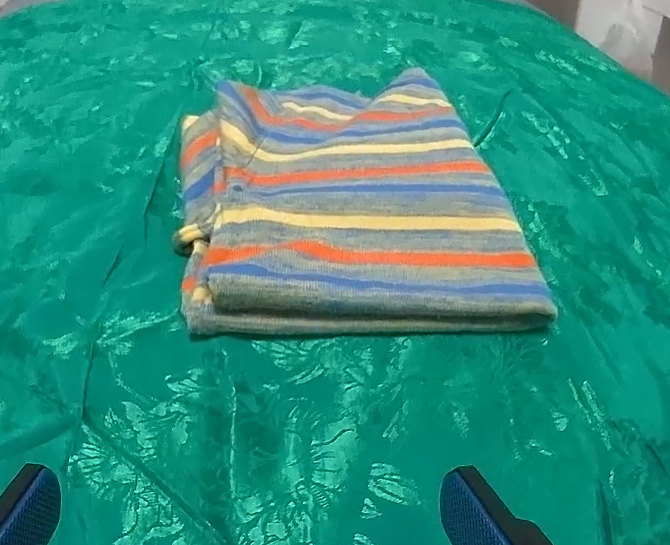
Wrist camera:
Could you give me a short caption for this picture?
Striped garment on green cloth

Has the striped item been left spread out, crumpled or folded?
Folded up

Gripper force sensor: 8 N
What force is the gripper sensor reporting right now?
The gripper force sensor reads 8 N.

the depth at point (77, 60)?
0.511m

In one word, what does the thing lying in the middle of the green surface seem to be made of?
Fabric

